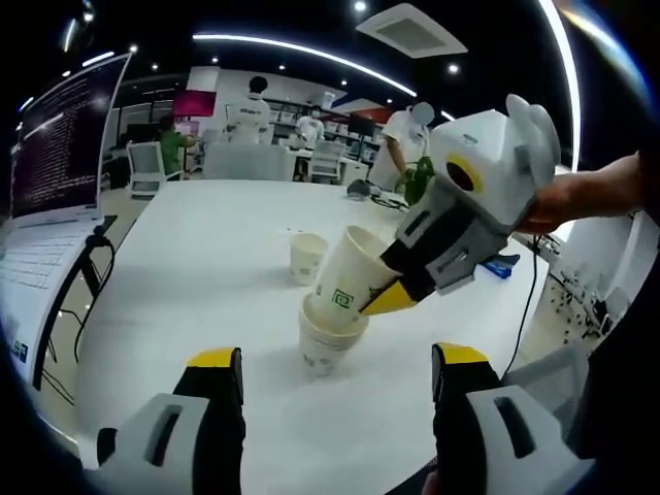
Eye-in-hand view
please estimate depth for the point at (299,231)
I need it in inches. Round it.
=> About 25 in
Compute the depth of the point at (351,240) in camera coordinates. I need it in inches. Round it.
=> About 7 in
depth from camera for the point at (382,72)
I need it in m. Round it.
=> About 3.23 m
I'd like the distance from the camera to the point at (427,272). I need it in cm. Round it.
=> About 16 cm
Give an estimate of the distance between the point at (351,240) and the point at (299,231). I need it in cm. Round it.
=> About 47 cm
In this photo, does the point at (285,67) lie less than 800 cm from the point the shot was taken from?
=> Yes
